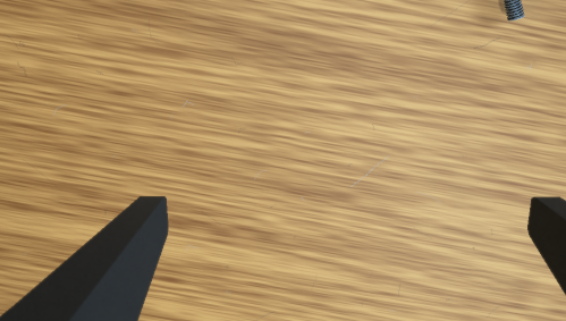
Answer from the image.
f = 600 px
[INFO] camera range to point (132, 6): 28 cm
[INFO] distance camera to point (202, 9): 28 cm
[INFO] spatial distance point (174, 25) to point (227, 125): 6 cm
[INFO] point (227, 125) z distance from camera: 30 cm
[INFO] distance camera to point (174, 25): 29 cm
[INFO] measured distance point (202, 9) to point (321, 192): 11 cm
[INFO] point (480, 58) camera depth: 28 cm
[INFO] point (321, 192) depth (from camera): 31 cm
